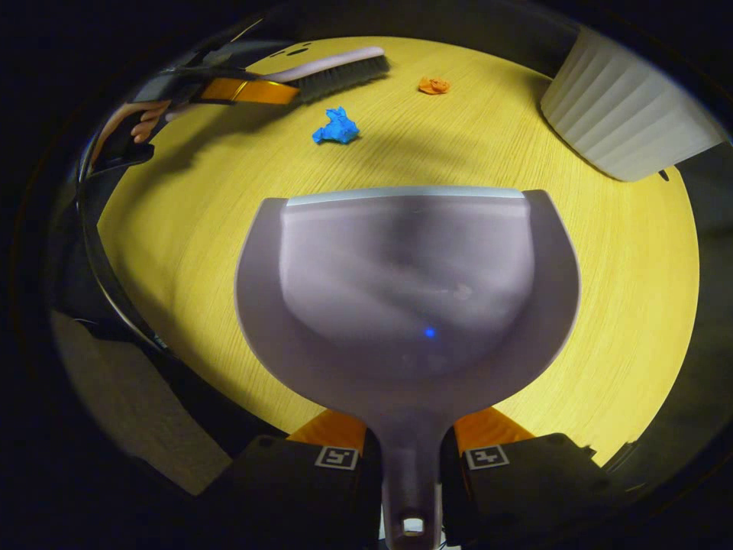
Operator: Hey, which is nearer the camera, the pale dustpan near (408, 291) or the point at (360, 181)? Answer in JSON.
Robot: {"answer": "pale dustpan near (408, 291)"}
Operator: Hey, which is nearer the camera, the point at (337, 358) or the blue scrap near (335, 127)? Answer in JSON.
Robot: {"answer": "point at (337, 358)"}
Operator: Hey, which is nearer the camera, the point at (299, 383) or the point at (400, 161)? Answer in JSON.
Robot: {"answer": "point at (299, 383)"}
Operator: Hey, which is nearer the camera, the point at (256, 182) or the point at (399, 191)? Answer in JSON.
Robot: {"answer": "point at (399, 191)"}
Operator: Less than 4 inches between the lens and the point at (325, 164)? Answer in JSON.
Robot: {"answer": false}
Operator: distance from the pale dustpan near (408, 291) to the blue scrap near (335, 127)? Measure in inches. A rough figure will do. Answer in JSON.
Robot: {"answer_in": 7}
